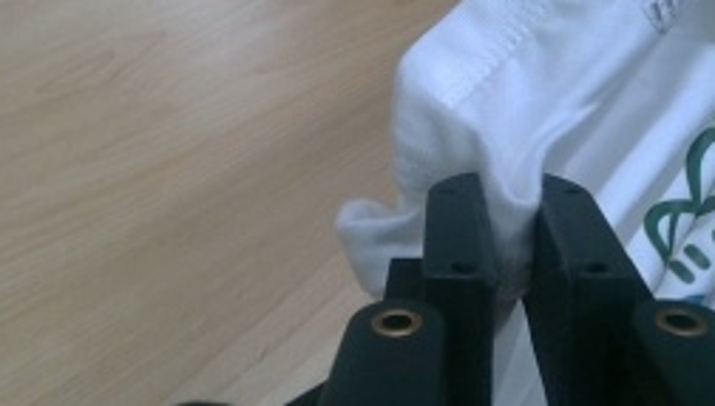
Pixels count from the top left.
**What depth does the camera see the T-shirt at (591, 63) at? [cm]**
10.1 cm

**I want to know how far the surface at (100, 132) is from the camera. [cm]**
27.1 cm

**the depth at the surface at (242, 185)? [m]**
0.257 m

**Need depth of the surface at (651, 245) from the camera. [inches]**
5.1 in

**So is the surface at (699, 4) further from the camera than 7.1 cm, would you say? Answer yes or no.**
yes

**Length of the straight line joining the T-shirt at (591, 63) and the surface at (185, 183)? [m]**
0.189 m

